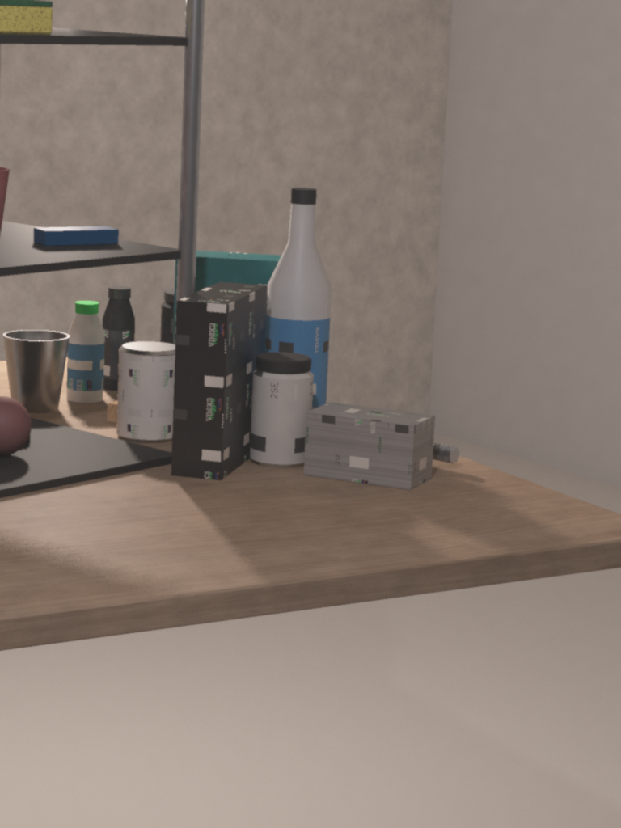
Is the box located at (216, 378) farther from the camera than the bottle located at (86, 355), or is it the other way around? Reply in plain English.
Comparing the box located at (216, 378) with the bottle located at (86, 355), the object at greater depth is the bottle.
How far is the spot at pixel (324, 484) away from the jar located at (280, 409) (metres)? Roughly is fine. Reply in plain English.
The distance separating the spot at pixel (324, 484) and the jar located at (280, 409) is roughly 0.1 m.
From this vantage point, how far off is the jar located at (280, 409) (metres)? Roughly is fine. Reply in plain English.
The depth at the jar located at (280, 409) is 2.4 m.
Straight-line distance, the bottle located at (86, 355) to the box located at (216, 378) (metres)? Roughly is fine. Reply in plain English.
The distance from the bottle located at (86, 355) to the box located at (216, 378) is 0.4 m.
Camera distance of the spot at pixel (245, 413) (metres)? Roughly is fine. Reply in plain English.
The spot at pixel (245, 413) lies at roughly 2.4 m from the camera.
